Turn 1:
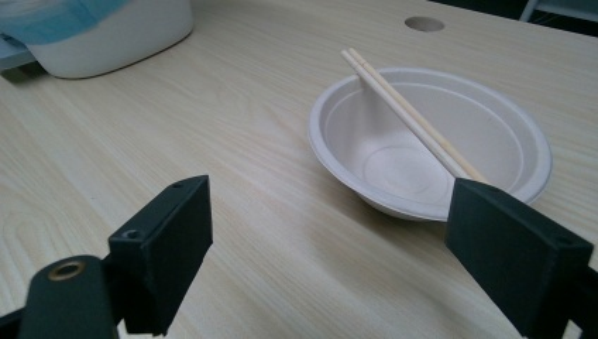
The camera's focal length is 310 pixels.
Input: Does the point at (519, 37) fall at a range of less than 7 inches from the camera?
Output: No.
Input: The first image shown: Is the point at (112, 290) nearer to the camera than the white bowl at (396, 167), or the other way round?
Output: The point at (112, 290).
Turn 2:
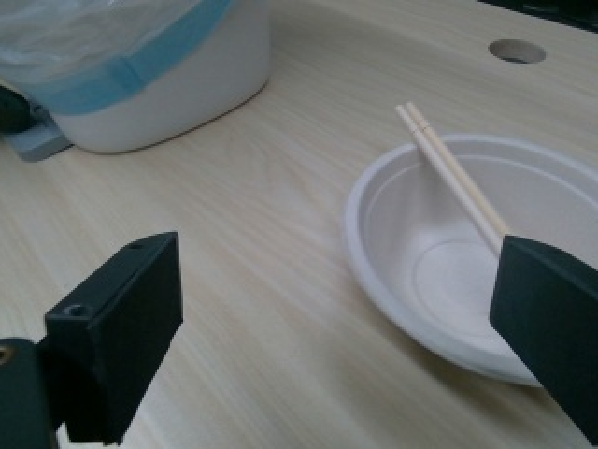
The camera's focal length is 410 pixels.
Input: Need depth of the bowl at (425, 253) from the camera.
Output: 8.7 inches.
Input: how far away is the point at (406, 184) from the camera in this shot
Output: 8.4 inches.
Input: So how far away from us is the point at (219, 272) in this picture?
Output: 8.5 inches.
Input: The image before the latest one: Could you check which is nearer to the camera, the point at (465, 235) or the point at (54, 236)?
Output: The point at (465, 235).
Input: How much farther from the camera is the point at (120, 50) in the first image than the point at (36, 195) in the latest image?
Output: 2.0 inches.
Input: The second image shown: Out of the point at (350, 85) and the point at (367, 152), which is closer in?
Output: The point at (367, 152).
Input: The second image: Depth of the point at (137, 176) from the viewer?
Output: 10.7 inches.
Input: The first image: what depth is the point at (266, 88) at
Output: 11.5 inches.
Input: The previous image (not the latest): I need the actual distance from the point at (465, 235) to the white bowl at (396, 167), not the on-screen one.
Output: 5.1 inches.
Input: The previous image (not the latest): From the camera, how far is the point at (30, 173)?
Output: 8.7 inches.
